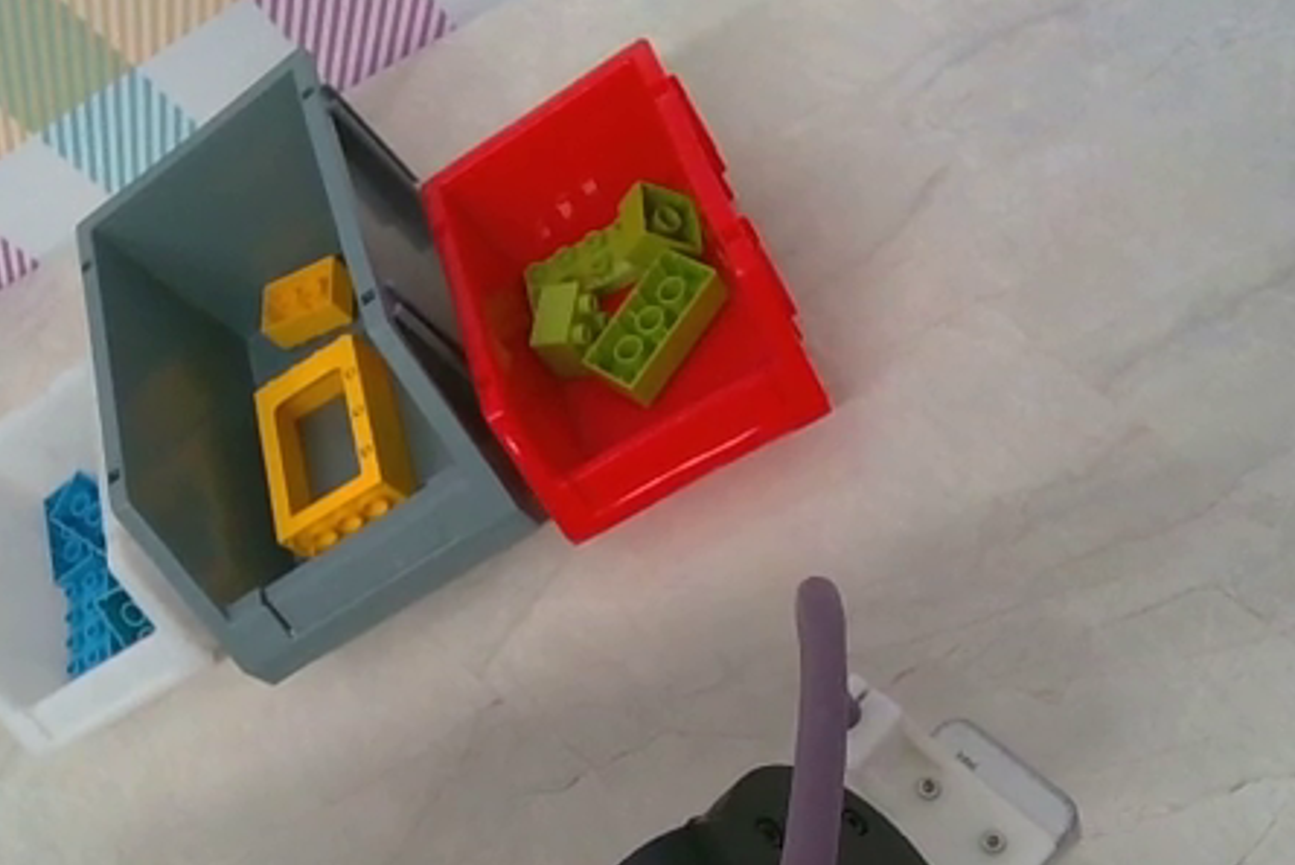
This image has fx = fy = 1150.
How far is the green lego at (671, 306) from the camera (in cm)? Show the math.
Actual span ≈ 6.5 cm
Opposite edges: (614, 385), (703, 263)
Span in pixels = √((703 − 614)² + (385 − 263)²) = 151 px
Depth = focal length × actual span ÷ span in pixels = 1150 × 6.5 ÷ 151 = 49.5 cm
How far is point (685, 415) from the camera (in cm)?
45.2
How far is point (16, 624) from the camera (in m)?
0.607
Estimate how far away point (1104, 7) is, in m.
0.473
